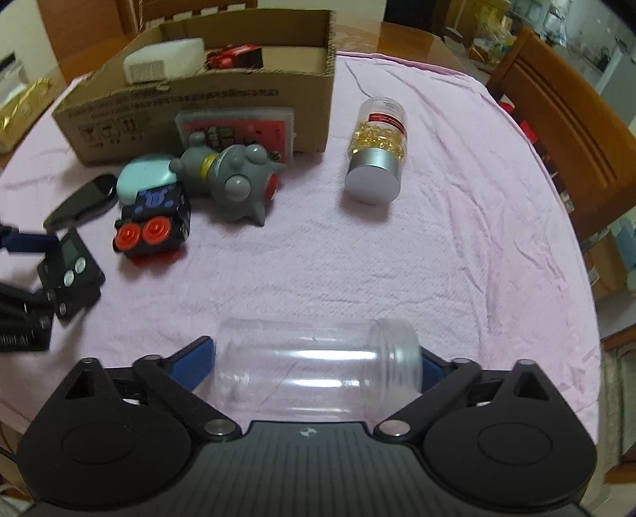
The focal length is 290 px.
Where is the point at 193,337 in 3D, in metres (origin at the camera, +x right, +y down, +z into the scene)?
(-0.068, 0.038, 0.165)

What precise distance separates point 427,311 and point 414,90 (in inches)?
10.94

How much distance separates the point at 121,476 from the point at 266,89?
209 millimetres

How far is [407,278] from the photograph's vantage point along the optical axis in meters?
0.189

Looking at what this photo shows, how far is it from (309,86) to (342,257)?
118 mm

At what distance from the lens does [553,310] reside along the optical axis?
0.179 m

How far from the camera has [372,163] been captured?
18.1cm

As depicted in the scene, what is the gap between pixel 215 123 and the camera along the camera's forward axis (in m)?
0.184

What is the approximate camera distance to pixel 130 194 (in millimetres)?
189

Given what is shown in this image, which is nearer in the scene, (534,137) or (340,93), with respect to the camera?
(340,93)

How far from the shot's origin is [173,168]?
17.6 centimetres

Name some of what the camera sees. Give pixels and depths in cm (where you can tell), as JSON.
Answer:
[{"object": "capsule bottle", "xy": [378, 153], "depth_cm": 18.6}, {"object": "clear jar", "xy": [318, 368]}]

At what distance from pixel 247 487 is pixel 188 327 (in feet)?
0.468

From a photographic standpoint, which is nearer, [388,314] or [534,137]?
[388,314]

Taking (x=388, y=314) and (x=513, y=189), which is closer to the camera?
(x=388, y=314)

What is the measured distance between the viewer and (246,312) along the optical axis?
174mm

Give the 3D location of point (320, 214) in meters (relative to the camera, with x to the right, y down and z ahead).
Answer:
(0.009, -0.042, 0.207)

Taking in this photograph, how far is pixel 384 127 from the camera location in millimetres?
196
